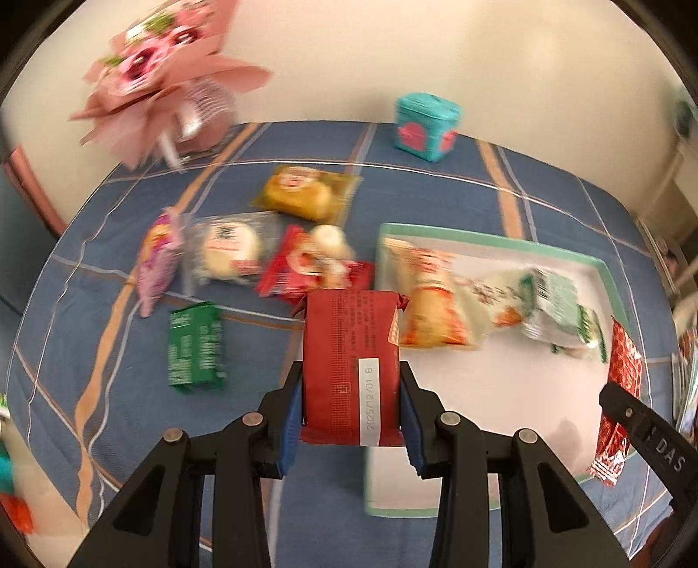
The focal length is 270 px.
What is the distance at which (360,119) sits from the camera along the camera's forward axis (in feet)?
1.346

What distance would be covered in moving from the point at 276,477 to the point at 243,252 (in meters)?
0.196

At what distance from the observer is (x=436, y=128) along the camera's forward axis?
0.956 feet

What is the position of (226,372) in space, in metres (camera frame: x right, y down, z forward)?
(-0.101, 0.061, 0.202)

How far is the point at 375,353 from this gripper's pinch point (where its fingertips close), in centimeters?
3.0

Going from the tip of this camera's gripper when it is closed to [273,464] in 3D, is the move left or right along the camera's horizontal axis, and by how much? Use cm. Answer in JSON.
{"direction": "left", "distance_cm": 2.0}

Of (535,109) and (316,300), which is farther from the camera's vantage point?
(535,109)

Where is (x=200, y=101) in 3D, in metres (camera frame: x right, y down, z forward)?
(-0.206, -0.276, 0.254)

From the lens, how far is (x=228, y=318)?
0.226 m

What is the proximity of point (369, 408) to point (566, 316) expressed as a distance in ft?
0.621

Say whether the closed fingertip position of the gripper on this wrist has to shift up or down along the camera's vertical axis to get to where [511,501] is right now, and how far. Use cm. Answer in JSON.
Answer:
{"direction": "down", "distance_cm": 2.2}

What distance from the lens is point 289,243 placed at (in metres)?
0.210

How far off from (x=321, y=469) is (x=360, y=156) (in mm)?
369

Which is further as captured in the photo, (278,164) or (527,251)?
(278,164)

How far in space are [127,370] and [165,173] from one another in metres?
0.363

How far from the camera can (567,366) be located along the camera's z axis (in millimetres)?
190

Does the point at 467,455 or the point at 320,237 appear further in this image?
the point at 320,237

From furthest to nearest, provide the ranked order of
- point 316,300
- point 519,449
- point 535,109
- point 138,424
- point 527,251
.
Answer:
point 535,109 > point 527,251 > point 138,424 > point 316,300 > point 519,449

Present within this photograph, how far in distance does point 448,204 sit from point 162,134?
404 mm

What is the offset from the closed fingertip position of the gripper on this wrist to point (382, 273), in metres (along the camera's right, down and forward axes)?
(0.027, -0.055, 0.080)

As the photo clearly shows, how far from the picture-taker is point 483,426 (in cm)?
17.4

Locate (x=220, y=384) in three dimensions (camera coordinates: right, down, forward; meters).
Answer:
(-0.102, 0.068, 0.190)

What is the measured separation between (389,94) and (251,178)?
28.0cm

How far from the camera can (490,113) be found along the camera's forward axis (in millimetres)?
340

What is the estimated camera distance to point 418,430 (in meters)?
0.075

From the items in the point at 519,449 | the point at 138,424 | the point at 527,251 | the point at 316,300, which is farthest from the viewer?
the point at 527,251

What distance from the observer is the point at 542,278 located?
19.1 centimetres
